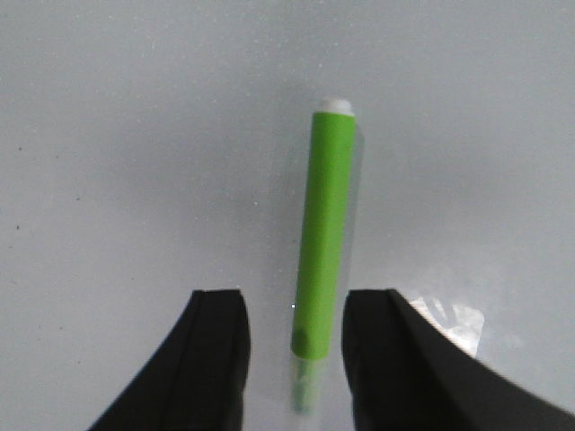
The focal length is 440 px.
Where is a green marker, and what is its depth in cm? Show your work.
Position in the image: (334, 120)
Endpoints: (310, 359), (336, 99)
Size in pixels = √((336 − 310)² + (359 − 99)²) = 261 px
True size ≈ 10.1 cm
Distance from the camera = focal length × true size ÷ size in pixels = 440 × 10.1 ÷ 261 = 17.0 cm
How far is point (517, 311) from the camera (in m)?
0.17
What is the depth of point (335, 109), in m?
0.17
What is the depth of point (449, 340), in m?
0.09
